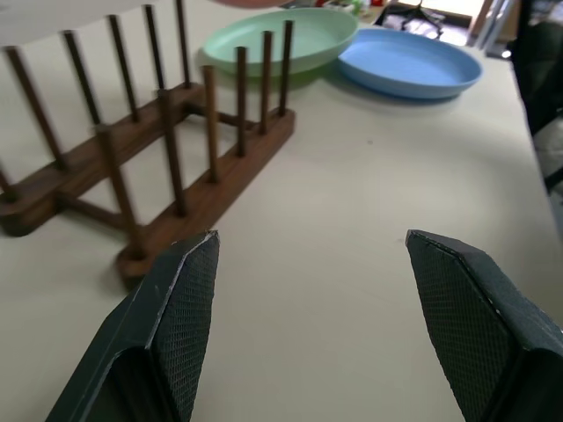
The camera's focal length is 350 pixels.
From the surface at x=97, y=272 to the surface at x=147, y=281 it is 0.16 metres.
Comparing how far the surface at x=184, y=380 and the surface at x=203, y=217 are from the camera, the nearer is the surface at x=184, y=380.
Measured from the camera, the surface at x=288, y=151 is 0.32 metres away.
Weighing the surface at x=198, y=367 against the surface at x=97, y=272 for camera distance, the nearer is the surface at x=198, y=367.
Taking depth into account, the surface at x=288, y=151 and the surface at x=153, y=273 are 0.26 metres apart.
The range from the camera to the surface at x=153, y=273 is 0.07 metres.
